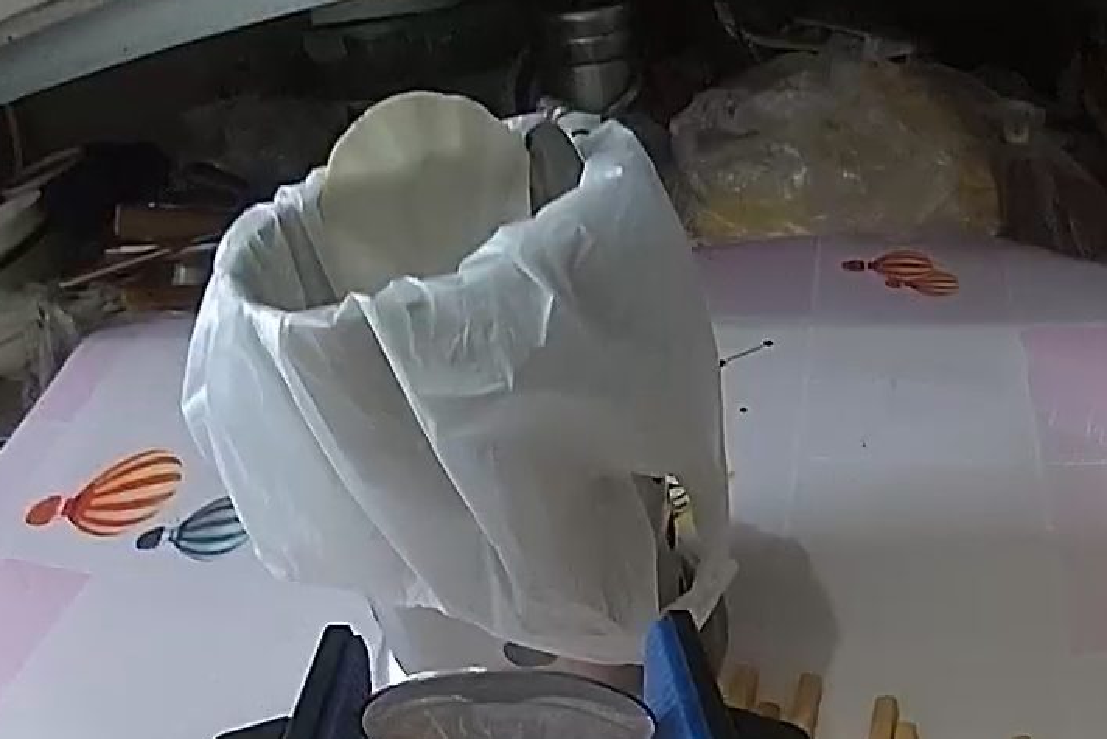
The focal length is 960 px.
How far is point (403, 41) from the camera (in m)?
0.813
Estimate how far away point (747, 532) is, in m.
0.341
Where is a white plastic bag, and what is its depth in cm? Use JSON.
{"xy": [454, 437], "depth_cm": 19.0}
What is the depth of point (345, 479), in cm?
21.2
